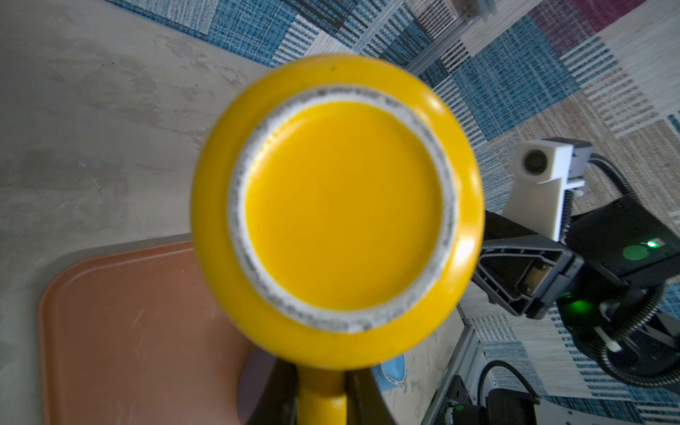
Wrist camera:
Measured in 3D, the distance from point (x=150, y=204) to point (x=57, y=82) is 151 millimetres.
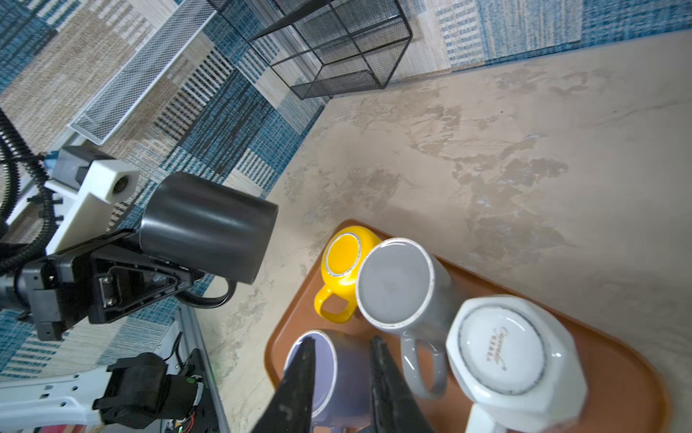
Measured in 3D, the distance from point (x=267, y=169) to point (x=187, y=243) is 602 millimetres.
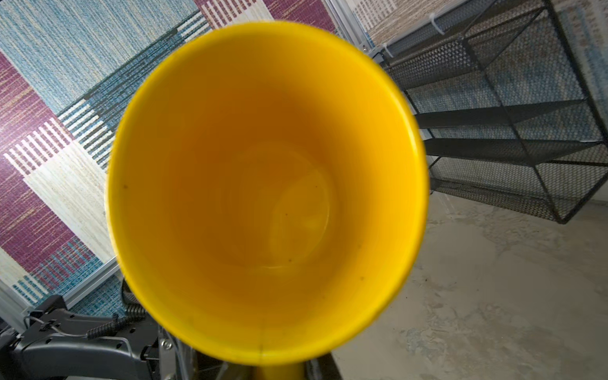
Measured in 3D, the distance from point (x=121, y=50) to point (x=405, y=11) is 620 millimetres.
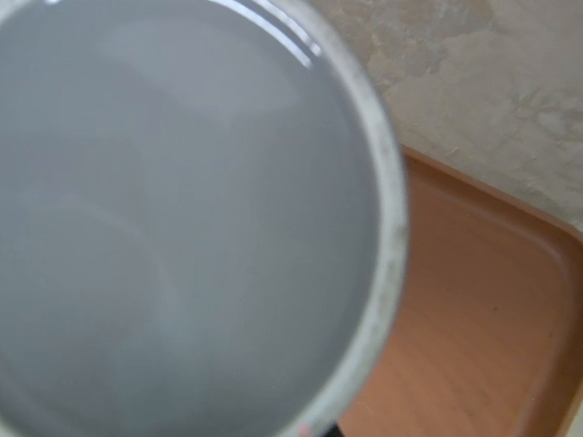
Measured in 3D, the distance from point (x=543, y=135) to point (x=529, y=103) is 15 millimetres.
